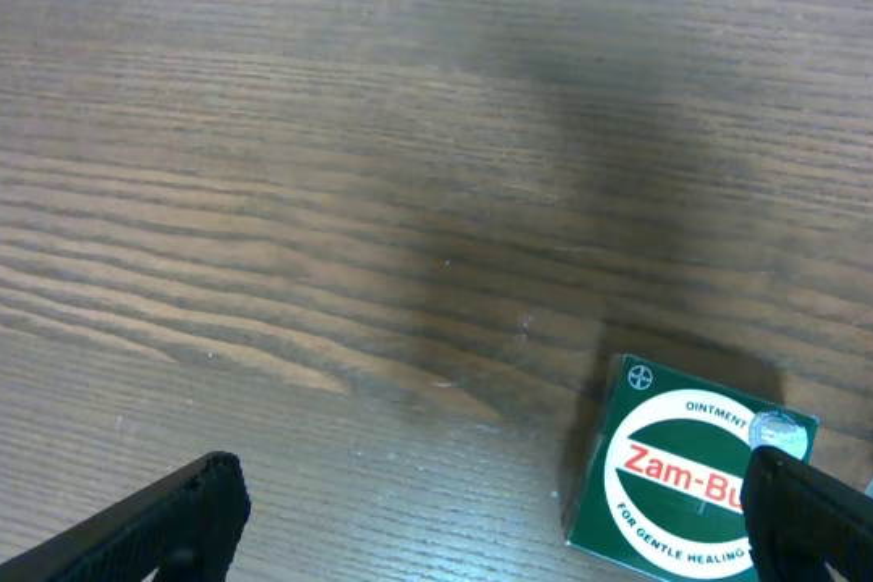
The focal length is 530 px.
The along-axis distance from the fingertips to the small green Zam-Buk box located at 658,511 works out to 0.044m.
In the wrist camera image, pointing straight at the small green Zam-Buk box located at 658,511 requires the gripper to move down.
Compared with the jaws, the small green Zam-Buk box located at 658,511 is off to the right.
